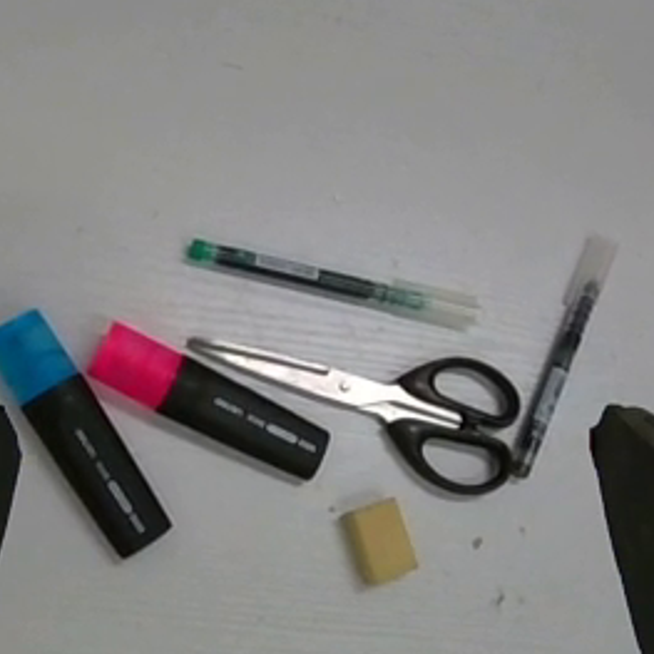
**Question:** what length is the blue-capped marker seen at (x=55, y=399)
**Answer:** ~10.2 cm.

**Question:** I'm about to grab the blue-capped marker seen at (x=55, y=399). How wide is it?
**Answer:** ~2.5 cm.

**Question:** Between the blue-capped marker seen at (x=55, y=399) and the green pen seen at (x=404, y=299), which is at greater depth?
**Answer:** The green pen.

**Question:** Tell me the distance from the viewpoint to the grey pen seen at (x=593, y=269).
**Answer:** ~50.7 cm.

